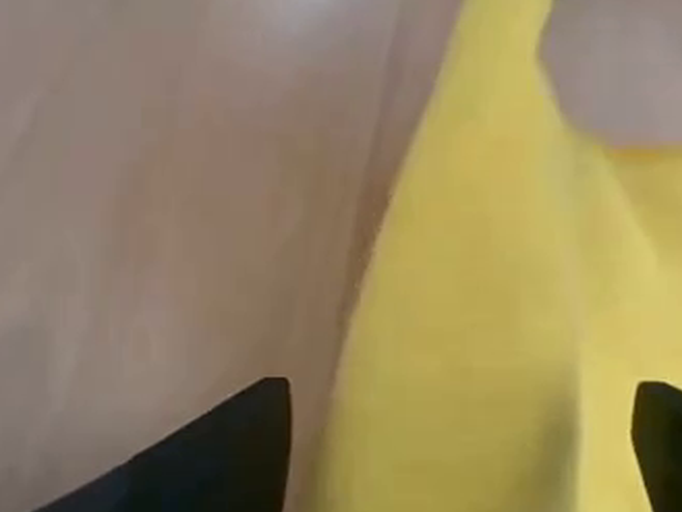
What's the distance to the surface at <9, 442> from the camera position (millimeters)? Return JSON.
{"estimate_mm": 108}
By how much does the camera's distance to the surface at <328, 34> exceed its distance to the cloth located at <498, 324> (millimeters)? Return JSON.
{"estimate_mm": 60}
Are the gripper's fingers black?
Yes, the gripper's fingers are black.
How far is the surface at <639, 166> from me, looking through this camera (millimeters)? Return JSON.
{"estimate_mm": 220}
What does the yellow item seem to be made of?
It seems to be made of fabric.
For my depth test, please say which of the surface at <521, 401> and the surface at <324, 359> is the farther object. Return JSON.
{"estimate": "surface at <324, 359>"}
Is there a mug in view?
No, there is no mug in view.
